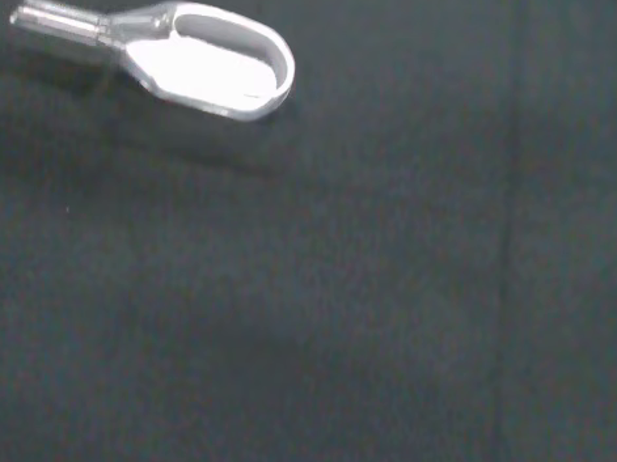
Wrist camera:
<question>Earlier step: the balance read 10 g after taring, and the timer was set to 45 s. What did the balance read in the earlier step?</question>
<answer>The balance read 10 g.</answer>
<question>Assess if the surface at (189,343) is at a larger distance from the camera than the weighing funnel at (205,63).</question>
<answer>No</answer>
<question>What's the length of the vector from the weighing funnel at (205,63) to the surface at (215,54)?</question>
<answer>0.2 in</answer>
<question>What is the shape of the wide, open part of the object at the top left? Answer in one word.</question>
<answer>Oval</answer>
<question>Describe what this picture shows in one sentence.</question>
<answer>A clear, shiny scoop-like piece with a tube at one end and a white patch in its open part lies on a dark, creased surface.</answer>
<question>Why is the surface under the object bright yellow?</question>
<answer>The surface isn't bright yellow; it is a dark grey.</answer>
